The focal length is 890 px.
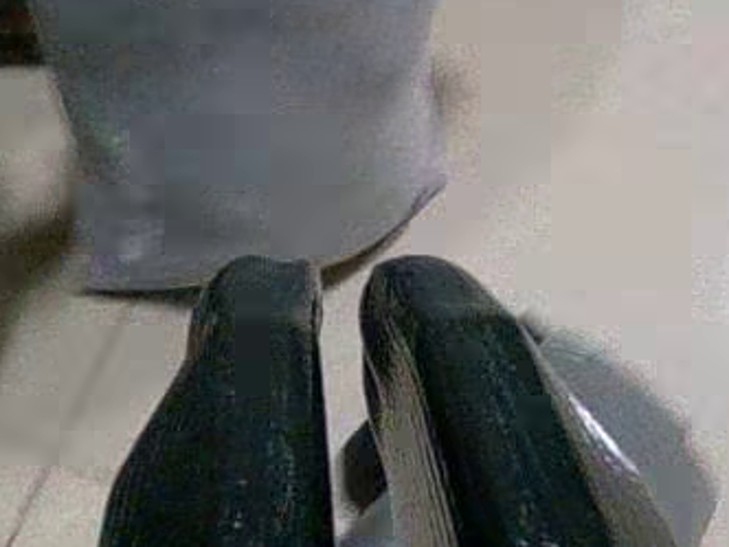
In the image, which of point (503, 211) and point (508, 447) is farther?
point (503, 211)

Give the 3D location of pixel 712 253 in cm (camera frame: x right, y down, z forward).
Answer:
(23.6, -1.5, 64.2)

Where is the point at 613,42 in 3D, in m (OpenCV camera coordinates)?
(0.195, -0.183, 0.720)

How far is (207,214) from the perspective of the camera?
0.533m

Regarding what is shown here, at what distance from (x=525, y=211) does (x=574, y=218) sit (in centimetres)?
3.3

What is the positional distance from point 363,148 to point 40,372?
10.86 inches

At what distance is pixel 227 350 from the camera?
0.074 metres

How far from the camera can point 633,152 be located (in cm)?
67.4

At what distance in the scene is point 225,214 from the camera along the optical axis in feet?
1.755

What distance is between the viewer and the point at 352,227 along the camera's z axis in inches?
23.25

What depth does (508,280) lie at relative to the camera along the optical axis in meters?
0.623

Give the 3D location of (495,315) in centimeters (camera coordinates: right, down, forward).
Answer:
(1.1, 0.4, 8.1)

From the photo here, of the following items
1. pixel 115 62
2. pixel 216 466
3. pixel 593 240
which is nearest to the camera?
pixel 216 466

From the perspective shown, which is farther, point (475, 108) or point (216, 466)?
point (475, 108)

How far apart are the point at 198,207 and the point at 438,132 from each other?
0.220 meters

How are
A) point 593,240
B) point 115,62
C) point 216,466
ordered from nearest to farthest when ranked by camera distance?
point 216,466 < point 115,62 < point 593,240

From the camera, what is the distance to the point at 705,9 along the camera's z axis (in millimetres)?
738

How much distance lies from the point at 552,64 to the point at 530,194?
0.122m

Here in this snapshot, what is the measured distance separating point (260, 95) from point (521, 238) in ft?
0.813

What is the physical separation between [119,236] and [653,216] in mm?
370

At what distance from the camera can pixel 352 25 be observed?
443mm

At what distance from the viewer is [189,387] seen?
0.234ft
